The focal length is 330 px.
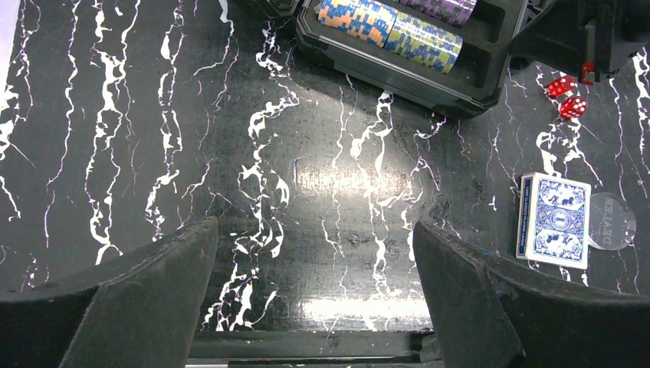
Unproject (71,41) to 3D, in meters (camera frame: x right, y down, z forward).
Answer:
(-0.255, -0.150, 0.336)

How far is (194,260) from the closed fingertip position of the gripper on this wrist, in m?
0.053

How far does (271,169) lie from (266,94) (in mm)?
81

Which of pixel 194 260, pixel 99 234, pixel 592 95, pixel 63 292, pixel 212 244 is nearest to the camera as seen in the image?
pixel 63 292

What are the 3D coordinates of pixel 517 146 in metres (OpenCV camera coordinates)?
(0.223, -0.045, 0.368)

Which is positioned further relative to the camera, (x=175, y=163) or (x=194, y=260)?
(x=175, y=163)

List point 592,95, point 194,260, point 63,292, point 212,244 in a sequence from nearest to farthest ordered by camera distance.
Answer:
point 63,292
point 194,260
point 212,244
point 592,95

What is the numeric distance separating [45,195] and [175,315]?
0.301 m

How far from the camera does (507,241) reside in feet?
1.151

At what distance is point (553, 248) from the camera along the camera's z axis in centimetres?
33.5

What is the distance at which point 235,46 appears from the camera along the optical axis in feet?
1.158

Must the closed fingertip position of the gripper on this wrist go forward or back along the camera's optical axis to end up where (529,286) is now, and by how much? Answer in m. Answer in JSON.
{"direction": "back", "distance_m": 0.075}

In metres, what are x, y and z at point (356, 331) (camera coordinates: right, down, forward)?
(0.037, 0.141, 0.324)

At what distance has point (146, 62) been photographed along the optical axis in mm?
341

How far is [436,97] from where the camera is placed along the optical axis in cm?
32.8

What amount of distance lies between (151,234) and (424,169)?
0.284 metres

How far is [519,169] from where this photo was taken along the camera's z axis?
364mm

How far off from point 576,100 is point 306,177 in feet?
1.027

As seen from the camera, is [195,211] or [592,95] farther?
[592,95]

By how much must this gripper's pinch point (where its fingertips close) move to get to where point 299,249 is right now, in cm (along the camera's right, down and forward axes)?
(-1.7, 4.4, 18.0)

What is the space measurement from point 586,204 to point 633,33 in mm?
191

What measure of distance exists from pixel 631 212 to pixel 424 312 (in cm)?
26.6

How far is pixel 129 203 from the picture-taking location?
1.048ft

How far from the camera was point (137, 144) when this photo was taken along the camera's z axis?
0.328 metres

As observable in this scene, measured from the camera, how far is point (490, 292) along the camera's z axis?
82mm

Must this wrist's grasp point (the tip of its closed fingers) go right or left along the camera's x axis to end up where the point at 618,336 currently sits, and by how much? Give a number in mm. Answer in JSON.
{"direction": "right", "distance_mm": 48}

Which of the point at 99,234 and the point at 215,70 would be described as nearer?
the point at 99,234
